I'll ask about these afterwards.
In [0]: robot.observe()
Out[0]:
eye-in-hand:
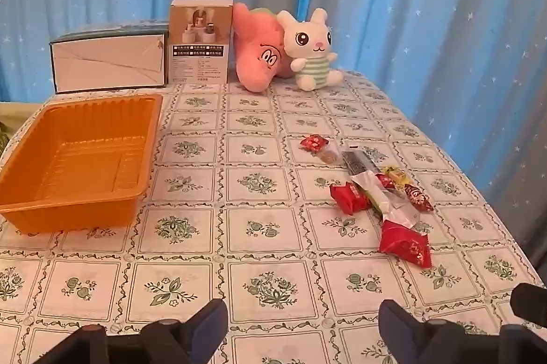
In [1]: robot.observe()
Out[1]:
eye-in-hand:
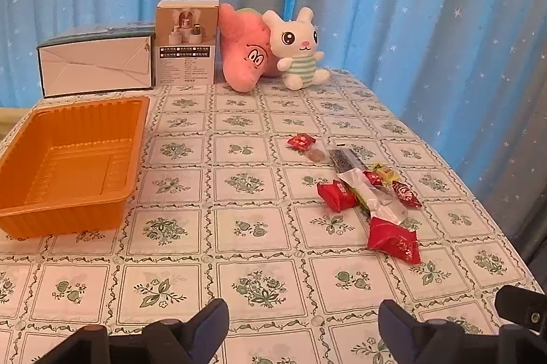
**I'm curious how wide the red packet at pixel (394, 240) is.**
~3.6 centimetres

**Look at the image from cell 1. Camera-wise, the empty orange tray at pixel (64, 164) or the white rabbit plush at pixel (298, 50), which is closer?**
The empty orange tray

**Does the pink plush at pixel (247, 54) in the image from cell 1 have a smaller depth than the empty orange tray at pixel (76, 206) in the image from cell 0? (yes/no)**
No

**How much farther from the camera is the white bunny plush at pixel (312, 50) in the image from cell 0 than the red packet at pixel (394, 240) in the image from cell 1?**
29.9 centimetres

